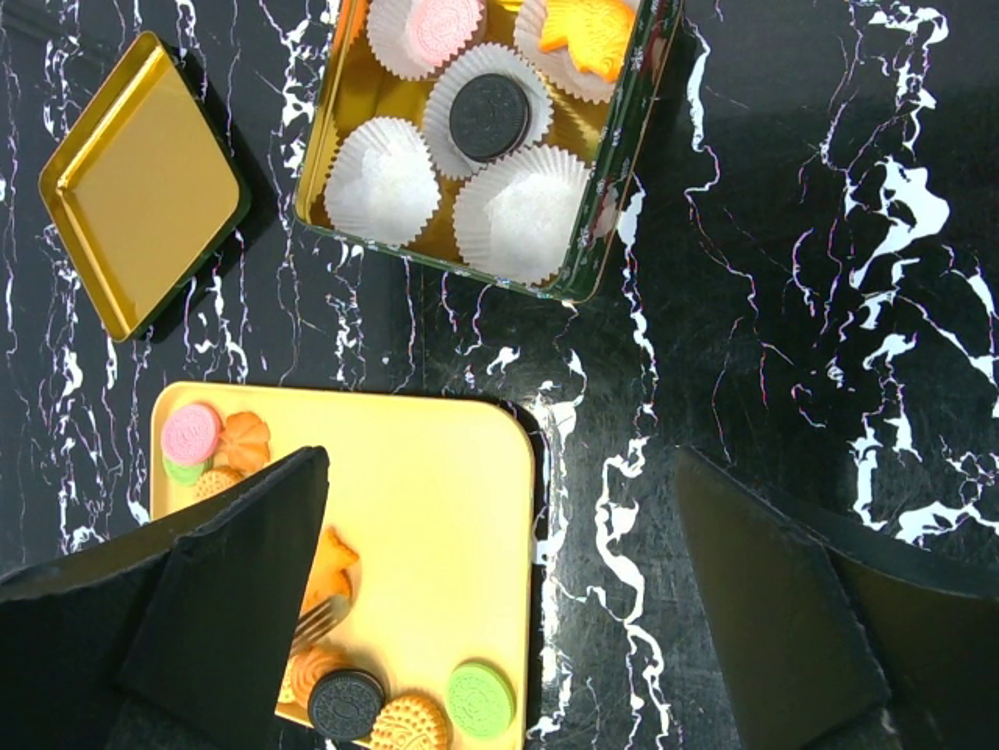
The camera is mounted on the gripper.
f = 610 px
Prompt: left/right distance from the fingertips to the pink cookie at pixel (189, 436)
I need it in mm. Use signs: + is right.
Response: -223

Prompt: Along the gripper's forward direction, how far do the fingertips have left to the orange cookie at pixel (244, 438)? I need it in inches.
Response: 6.3

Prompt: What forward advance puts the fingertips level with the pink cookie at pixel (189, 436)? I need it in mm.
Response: 170

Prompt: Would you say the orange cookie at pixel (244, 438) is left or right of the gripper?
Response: left

